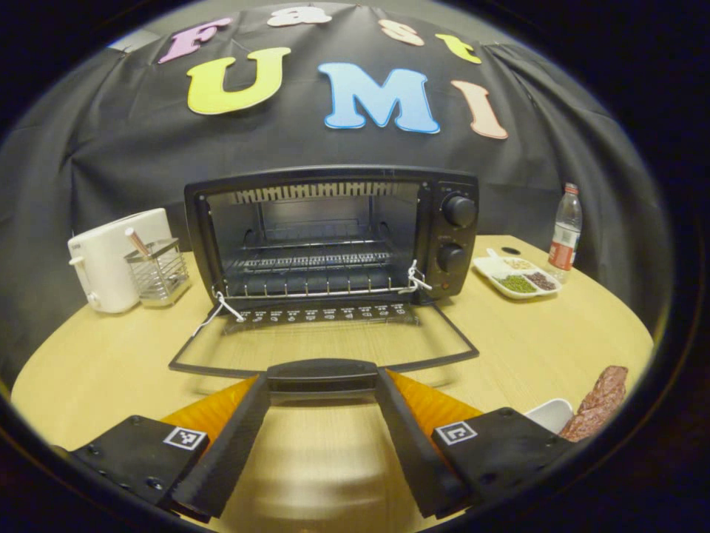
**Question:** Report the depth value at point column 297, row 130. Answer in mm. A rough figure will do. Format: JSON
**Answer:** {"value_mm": 534}

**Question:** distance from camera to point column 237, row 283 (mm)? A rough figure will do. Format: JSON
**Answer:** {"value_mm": 312}

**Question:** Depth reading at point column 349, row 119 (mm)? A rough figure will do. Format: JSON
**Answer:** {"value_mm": 548}

